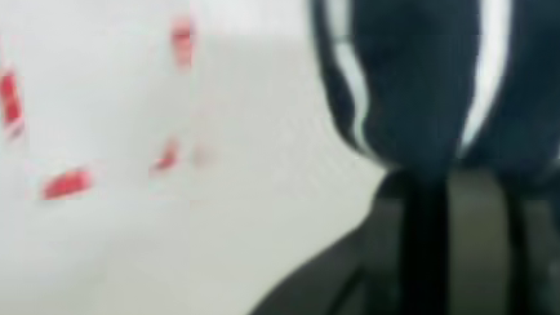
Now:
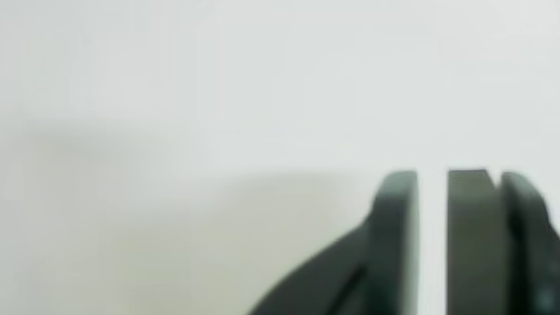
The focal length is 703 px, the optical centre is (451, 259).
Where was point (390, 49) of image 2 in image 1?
out of view
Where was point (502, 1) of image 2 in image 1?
out of view
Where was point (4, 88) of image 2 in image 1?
out of view
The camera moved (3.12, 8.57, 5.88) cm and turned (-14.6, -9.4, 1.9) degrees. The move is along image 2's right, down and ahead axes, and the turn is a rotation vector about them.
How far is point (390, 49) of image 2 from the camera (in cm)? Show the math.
Same point in image 1: out of view, so can't triangulate
Estimated depth: about 16.4 cm
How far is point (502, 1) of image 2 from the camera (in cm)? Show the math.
Same point in image 1: out of view, so can't triangulate
Estimated depth: about 14.6 cm
